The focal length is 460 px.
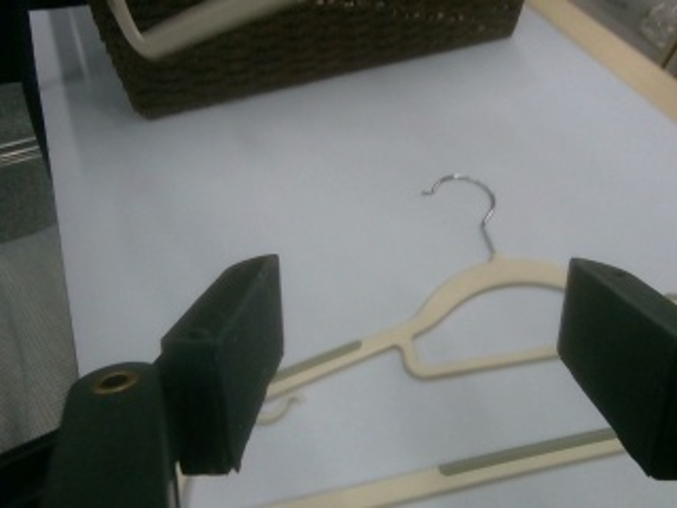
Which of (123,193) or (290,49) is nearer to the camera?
(123,193)

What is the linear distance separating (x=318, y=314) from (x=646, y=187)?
28.0cm

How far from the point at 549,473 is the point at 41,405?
11.68 inches

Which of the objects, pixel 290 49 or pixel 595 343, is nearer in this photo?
pixel 595 343

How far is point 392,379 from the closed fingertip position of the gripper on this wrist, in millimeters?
159

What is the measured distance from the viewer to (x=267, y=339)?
9.3cm

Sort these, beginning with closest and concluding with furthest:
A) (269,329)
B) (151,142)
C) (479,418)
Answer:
(269,329), (479,418), (151,142)

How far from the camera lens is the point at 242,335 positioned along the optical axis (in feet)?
0.261

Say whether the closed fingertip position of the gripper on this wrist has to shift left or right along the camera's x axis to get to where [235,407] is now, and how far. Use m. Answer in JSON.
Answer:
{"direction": "left", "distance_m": 0.035}

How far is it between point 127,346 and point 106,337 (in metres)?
0.014

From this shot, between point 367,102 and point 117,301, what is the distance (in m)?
0.251

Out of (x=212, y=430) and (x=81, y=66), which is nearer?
(x=212, y=430)

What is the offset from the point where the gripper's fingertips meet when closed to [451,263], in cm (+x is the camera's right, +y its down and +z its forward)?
(5.7, 0.0, 19.1)

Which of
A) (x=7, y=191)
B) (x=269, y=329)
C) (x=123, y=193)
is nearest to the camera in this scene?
(x=269, y=329)

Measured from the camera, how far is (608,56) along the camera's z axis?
1.591 ft

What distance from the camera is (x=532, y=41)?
464 millimetres

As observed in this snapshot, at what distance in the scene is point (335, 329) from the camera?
0.901 feet

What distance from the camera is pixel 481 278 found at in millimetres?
293

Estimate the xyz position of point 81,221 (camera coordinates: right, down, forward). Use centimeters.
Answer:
(-17.0, -2.2, 32.1)

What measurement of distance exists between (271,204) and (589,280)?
0.869ft

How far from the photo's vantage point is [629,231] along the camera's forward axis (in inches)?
12.54

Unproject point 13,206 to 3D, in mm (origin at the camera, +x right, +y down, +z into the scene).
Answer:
(-739, -109, 1117)

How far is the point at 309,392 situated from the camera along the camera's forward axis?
25.2 cm

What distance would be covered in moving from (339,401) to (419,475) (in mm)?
56

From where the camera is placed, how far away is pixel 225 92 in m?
0.387

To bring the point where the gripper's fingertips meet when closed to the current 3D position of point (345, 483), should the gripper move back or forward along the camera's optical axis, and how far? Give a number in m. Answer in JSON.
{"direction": "forward", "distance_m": 0.115}

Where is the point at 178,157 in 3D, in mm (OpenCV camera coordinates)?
(-119, -72, 357)
